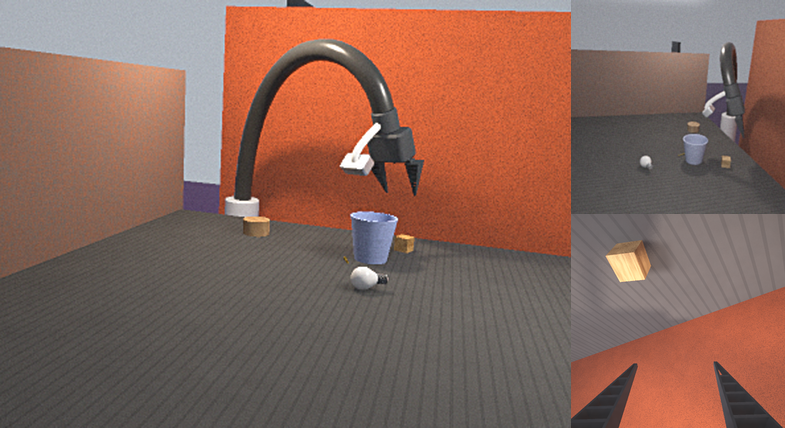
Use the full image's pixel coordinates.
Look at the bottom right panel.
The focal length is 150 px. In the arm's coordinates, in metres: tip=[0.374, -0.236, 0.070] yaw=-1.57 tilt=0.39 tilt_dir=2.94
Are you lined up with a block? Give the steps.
Block: pixel (629, 261)
Spot straight below the gripper: (684, 291)
Gap right in the image ≈ -0.049 m
Gap up in the image ≈ 0.057 m
Image right, in the arm's axes = (cos(yaw), sin(yaw)) = (cos(-1.57), sin(-1.57)) = (0.001, -1.000)
Image up, in the arm's axes = (-sin(yaw), cos(yaw)) = (1.000, 0.001)
Move = gap right × image right + gap up × image up = -0.049 × (0.001, -1.000) + 0.057 × (1.000, 0.001) = (0.057, 0.049) m
Target = tip + move = (0.374, -0.236) + (0.057, 0.049) = (0.431, -0.187) m
Length of the move = √(0.057² + 0.049²) = 0.075 m
Lined up (within 0.02 m)? 0.075 ≥ 0.02, so no
